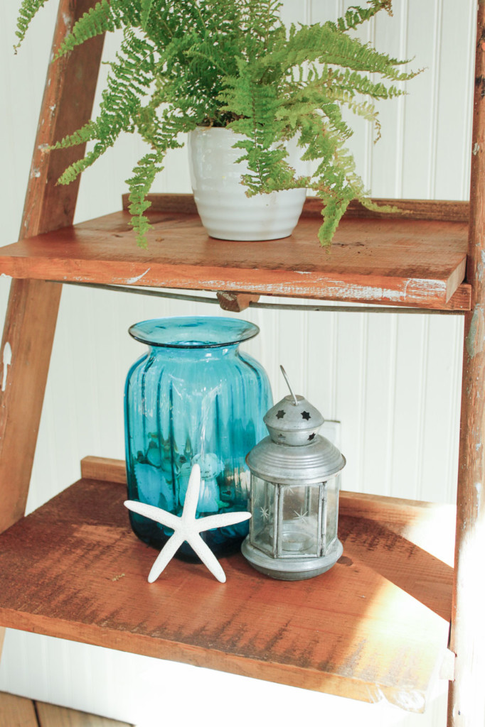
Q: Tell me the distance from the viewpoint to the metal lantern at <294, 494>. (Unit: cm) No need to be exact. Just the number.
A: 139
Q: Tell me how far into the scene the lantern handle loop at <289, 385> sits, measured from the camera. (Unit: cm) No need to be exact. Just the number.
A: 126
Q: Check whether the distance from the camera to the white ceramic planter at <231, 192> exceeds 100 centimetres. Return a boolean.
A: true
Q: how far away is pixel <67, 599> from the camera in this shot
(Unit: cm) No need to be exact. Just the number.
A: 128
